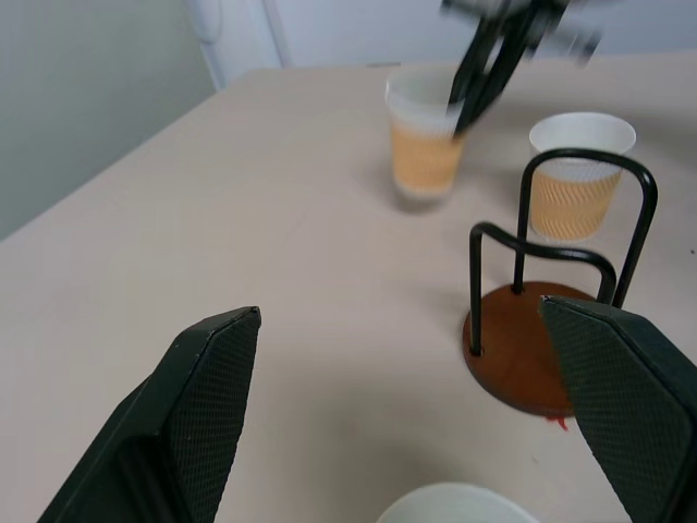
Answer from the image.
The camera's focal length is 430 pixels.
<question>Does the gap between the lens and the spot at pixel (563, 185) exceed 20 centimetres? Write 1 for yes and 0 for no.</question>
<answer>1</answer>
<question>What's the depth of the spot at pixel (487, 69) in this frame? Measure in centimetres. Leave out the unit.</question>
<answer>29.9</answer>
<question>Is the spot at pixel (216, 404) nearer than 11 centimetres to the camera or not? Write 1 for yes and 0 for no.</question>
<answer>1</answer>
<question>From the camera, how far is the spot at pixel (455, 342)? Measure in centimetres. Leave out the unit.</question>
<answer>30.1</answer>
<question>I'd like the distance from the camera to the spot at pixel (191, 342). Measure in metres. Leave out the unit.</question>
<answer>0.078</answer>
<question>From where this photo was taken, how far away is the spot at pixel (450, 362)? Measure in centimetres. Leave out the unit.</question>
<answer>29.1</answer>
